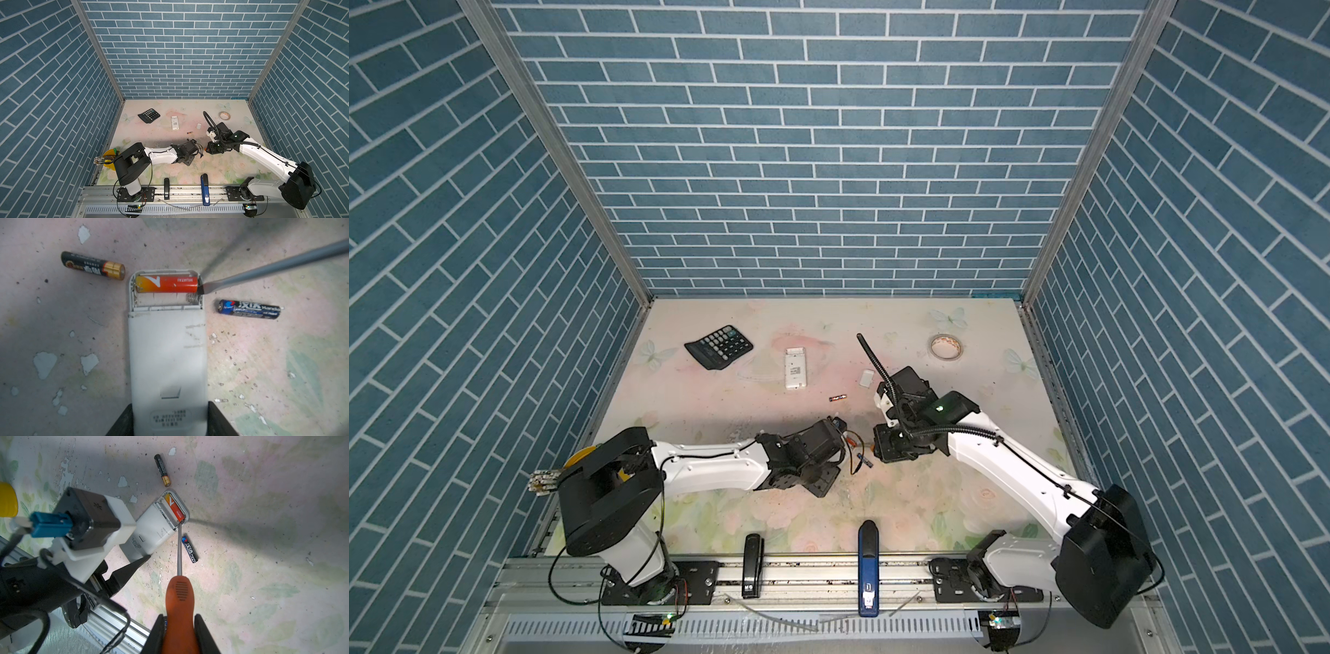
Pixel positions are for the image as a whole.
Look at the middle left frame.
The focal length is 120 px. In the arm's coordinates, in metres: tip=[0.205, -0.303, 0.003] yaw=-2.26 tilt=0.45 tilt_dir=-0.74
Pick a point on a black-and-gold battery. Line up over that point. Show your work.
Black-and-gold battery: pixel (92, 265)
Going straight down, the gripper lands at: (168, 407)
Error right in the picture ≈ -0.053 m
Error up in the picture ≈ 0.099 m
Picture right, in the arm's axes = (cos(yaw), sin(yaw)) = (cos(-2.26), sin(-2.26)) = (-0.636, -0.772)
Picture up, in the arm's axes = (-sin(yaw), cos(yaw)) = (0.772, -0.636)
Move = error right × picture right + error up × picture up = -0.053 × (-0.636, -0.772) + 0.099 × (0.772, -0.636) = (0.110, -0.022) m
New position = tip + move = (0.205, -0.303) + (0.110, -0.022) = (0.315, -0.325) m
Length of the move = √(0.110² + (-0.022)²) = 0.112 m
Already lined up (within 0.02 m)? 0.112 ≥ 0.02, so no
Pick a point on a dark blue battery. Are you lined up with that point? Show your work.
Dark blue battery: pixel (249, 309)
Going straight down, the gripper lands at: (168, 407)
Error right in the picture ≈ 0.059 m
Error up in the picture ≈ 0.069 m
Picture right, in the arm's axes = (cos(yaw), sin(yaw)) = (cos(-2.26), sin(-2.26)) = (-0.636, -0.772)
Picture up, in the arm's axes = (-sin(yaw), cos(yaw)) = (0.772, -0.636)
Move = error right × picture right + error up × picture up = 0.059 × (-0.636, -0.772) + 0.069 × (0.772, -0.636) = (0.016, -0.089) m
New position = tip + move = (0.205, -0.303) + (0.016, -0.089) = (0.221, -0.392) m
Length of the move = √(0.016² + (-0.089)²) = 0.090 m
Lined up (within 0.02 m)? 0.090 ≥ 0.02, so no
